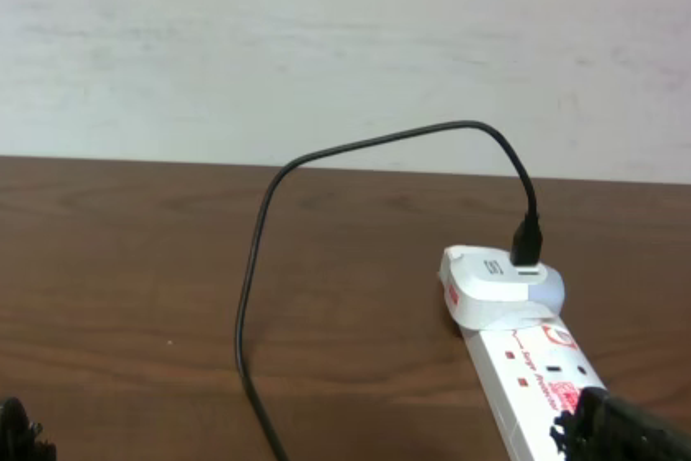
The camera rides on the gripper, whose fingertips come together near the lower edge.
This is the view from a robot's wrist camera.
<question>Side offset from my fingertips to the white adapter located at 504,298 (inches)?</question>
<answer>5.1 inches right.</answer>
<question>How far ahead of your fingertips is the white adapter located at 504,298, counting only the way the gripper faces (inches)?</question>
<answer>8.4 inches in the pointing direction.</answer>
